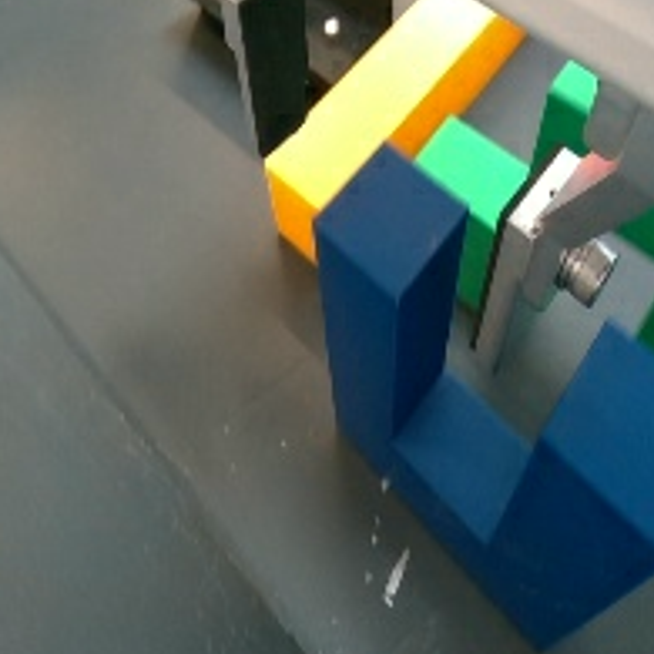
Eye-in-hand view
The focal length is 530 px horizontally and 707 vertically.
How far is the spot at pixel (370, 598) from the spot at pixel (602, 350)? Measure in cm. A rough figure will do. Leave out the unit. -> 12
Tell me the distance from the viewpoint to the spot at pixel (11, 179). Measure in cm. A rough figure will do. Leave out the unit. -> 30
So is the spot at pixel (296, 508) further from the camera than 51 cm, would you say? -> Nope
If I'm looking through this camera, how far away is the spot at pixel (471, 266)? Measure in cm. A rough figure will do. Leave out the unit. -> 23
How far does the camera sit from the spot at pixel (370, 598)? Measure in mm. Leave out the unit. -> 195
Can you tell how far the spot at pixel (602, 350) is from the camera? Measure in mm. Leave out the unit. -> 116
